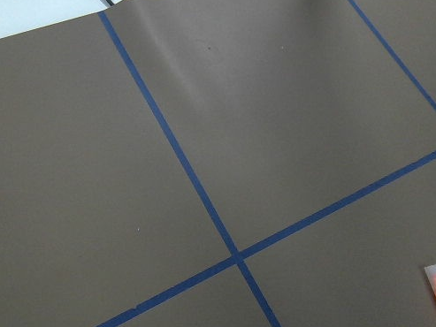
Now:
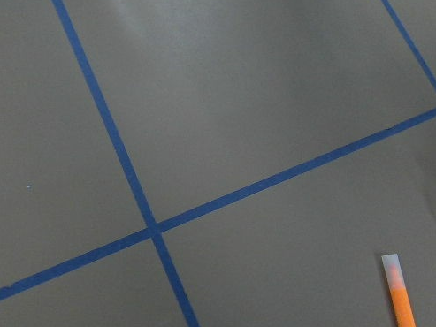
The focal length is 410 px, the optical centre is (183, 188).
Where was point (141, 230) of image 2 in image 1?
[228, 258]
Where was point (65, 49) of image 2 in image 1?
[153, 123]
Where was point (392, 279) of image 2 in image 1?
[435, 285]
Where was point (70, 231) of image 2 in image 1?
[174, 263]
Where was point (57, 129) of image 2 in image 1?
[155, 184]
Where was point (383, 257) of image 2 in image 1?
[425, 268]
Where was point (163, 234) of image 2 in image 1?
[245, 260]
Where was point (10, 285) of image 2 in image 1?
[134, 308]
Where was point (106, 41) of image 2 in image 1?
[183, 114]
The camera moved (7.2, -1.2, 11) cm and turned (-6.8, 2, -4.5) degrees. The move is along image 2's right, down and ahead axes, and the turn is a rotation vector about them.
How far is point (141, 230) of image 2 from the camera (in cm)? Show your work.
In image 1: (228, 258)
Lens distortion: small
Without the rotation = (228, 258) rotated by (6.8, -2, 4.5) degrees = (209, 211)
Parallax in x = 209 - 141 = 68 px
Pixels from centre = 209 - 183 = 26 px
Depth = (focal length * move right - pixels from centre * move ahead) / parallax = (410 * 7.2 - 26 * 11) / 68 = (2952 - 286) / 68 = 2666 / 68 = 39.2 cm
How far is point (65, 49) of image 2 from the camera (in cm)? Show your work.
In image 1: (153, 123)
Lens distortion: small
Without the rotation = (153, 123) rotated by (6.8, -2, 4.5) degrees = (145, 69)
Parallax in x = 145 - 65 = 80 px
Pixels from centre = 145 - 183 = -38 px
Depth = (focal length * move right - pixels from centre * move ahead) / parallax = (410 * 7.2 - (-38) * 11) / 80 = (2952 - (-418)) / 80 = 3370 / 80 = 42.1 cm
